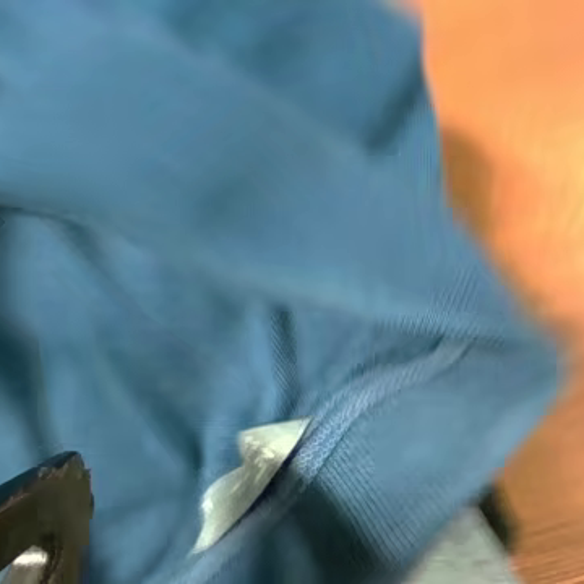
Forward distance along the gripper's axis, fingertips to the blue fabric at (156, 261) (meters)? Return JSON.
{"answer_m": 0.062}
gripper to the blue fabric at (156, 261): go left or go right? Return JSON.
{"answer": "left"}
